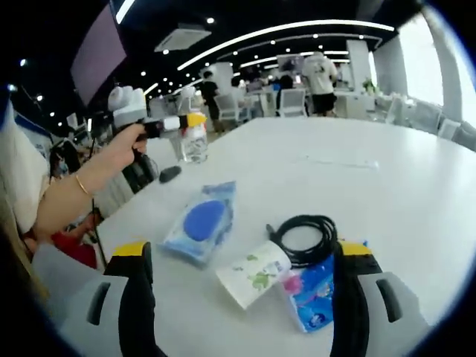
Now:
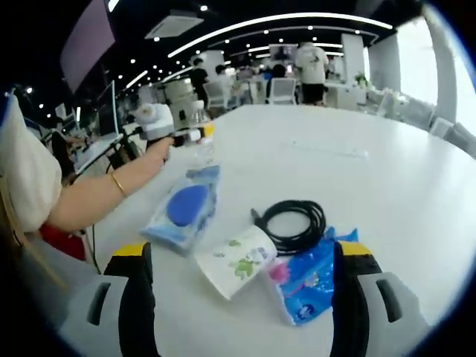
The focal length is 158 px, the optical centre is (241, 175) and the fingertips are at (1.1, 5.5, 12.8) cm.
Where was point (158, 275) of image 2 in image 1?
[176, 287]
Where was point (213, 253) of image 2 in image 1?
[232, 267]
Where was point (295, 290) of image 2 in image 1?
[308, 300]
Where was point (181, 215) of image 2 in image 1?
[198, 230]
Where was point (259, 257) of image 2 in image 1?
[275, 270]
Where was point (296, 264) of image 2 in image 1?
[309, 276]
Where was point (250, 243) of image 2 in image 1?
[266, 258]
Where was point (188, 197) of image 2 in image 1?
[204, 212]
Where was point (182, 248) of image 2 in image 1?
[200, 261]
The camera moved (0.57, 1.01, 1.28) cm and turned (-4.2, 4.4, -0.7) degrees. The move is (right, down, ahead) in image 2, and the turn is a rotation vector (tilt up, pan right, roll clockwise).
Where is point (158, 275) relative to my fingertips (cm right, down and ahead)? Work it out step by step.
Same point in image 1: (176, 287)
Lens distortion: too large to triangulate
Estimated depth ≈ 18.6 cm
Right of the camera ≈ -13.0 cm
Down from the camera ≈ 15.7 cm
From the fingertips = (right, down, depth) - fingertips = (-13.0, 15.7, 18.6) - (1.1, 5.5, 12.8) = (-14.1, 10.2, 5.8) cm
If I closed now, would that point be between the fingertips? no
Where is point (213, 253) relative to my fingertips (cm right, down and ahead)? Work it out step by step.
Same point in image 1: (232, 267)
Lens distortion: too large to triangulate
Estimated depth ≈ 14.8 cm
Right of the camera ≈ -2.9 cm
Down from the camera ≈ 8.1 cm
From the fingertips = (right, down, depth) - fingertips = (-2.9, 8.1, 14.8) - (1.1, 5.5, 12.8) = (-4.0, 2.6, 2.0) cm
If I closed now, would that point be between the fingertips? no
